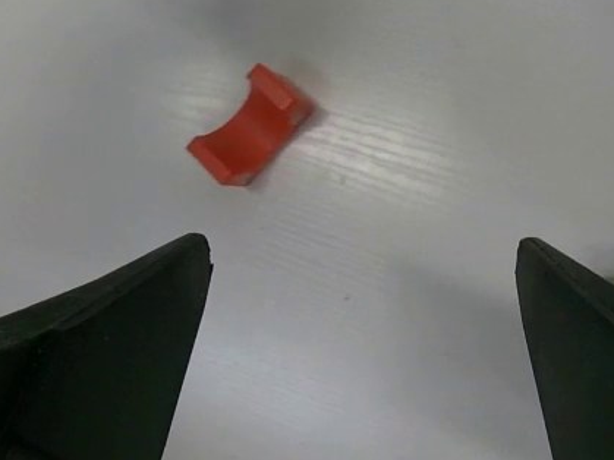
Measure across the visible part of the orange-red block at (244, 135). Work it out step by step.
Physical size ≈ 6.1 cm
Opposite edges: (212, 173), (290, 82)
Size in pixels = √((290 - 212)² + (173 - 82)²) = 120 px
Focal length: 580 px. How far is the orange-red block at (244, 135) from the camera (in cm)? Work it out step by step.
Depth = focal length · physical size / size in pixels = 580 · 6.1 / 120 = 29.5 cm
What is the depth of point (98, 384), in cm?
9.3
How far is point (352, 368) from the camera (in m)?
0.302
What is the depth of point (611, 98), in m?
0.284
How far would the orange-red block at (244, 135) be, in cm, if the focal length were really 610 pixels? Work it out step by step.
Depth = focal length · physical size / size in pixels = 610 · 6.1 / 120 = 31.0 cm
